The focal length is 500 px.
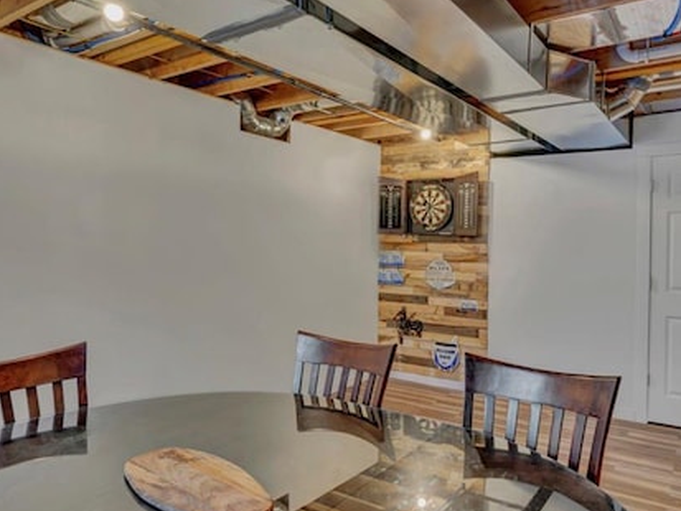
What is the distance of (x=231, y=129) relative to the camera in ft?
12.3

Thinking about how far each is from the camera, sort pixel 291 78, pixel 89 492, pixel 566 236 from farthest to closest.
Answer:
pixel 566 236, pixel 291 78, pixel 89 492

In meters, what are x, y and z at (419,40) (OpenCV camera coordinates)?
(0.32, -0.86, 1.97)

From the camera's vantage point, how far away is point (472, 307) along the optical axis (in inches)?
180

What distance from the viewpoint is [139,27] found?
2.48 meters

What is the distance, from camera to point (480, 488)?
1.21 meters

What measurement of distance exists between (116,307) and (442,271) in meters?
2.79

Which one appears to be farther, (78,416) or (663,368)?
(663,368)

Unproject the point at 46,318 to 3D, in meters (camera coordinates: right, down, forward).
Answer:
(-1.53, 0.34, 2.92)

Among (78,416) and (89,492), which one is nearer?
(89,492)

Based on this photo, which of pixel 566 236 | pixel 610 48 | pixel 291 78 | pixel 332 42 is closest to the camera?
pixel 332 42

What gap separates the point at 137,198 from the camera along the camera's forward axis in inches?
129

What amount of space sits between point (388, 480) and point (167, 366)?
96.5 inches

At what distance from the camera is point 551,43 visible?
8.04ft

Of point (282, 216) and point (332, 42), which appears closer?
point (332, 42)

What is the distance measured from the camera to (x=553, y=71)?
96.3 inches

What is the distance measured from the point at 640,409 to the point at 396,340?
7.56 ft

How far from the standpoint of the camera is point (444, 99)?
2.78 meters

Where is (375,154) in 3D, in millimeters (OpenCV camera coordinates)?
(367, -1020, 5038)

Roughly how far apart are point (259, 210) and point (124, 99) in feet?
3.77

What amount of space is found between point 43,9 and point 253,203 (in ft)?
5.62

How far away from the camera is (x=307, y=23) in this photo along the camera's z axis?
6.46 ft

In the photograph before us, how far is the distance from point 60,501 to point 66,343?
6.45 ft
